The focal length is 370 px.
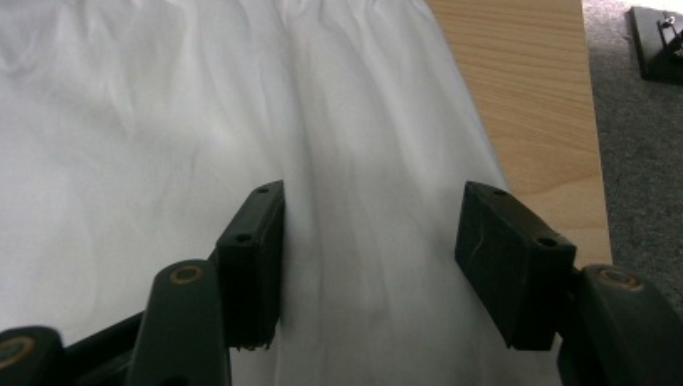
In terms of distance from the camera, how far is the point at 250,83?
0.462 ft

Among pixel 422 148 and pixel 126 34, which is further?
pixel 126 34

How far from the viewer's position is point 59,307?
9.6 centimetres

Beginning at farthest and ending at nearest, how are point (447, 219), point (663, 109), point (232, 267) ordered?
point (663, 109) > point (447, 219) > point (232, 267)

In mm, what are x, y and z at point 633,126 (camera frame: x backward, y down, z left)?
(-965, -176, -776)

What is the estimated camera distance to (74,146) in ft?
0.41

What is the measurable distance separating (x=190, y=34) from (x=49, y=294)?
11.7 centimetres

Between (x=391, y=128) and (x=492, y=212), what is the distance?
0.05m

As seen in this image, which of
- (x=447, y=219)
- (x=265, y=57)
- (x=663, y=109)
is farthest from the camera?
(x=663, y=109)

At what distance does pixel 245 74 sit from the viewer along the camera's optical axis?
0.14m

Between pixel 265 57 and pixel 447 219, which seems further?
pixel 265 57

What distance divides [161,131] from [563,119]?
148 mm

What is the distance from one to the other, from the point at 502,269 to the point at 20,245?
130mm

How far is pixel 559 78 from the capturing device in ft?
0.48

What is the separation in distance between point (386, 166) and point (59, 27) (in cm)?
16.4

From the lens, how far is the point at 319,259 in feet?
0.32

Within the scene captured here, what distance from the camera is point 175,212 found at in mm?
110

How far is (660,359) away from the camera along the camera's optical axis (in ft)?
0.16

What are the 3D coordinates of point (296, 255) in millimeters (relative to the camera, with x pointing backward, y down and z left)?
(-96, 17, 12)

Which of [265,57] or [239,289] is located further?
[265,57]

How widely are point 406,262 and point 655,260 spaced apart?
978mm

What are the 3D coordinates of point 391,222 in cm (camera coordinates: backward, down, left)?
(-10.3, 0.8, -1.4)

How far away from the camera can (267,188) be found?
96mm
